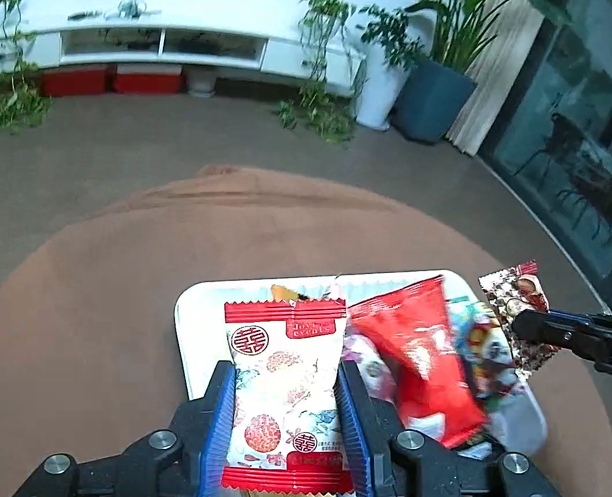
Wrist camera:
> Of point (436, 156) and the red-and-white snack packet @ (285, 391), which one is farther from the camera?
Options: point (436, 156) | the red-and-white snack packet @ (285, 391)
point (436, 156)
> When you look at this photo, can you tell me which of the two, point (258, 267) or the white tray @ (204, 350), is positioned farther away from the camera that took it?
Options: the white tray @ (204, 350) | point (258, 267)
point (258, 267)
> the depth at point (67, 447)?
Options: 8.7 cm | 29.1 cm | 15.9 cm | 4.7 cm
15.9 cm
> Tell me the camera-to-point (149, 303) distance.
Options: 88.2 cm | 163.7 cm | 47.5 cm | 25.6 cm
25.6 cm
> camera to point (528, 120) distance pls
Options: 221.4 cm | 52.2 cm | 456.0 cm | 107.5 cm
221.4 cm
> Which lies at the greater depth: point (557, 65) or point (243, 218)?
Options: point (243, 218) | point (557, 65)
point (557, 65)
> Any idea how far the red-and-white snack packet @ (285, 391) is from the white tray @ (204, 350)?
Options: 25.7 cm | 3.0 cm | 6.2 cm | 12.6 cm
12.6 cm
